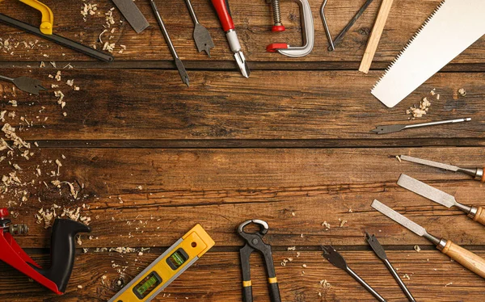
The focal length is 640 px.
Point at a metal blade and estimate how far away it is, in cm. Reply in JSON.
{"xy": [429, 163], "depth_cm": 97.0}
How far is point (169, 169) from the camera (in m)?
0.966
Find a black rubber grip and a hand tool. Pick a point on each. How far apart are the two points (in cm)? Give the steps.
Black rubber grip: pixel (63, 251), depth: about 92.4 cm
Hand tool: pixel (415, 125), depth: about 97.0 cm
Offset in the image plane: about 55.5 cm
Depth offset = 97.0 - 92.4 = 4.6 cm
Distance = sqrt(offset in the image plane^2 + depth offset^2) = sqrt(55.5^2 + 4.6^2) = 55.7 cm
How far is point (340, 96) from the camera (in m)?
0.980
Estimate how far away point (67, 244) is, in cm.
92.6
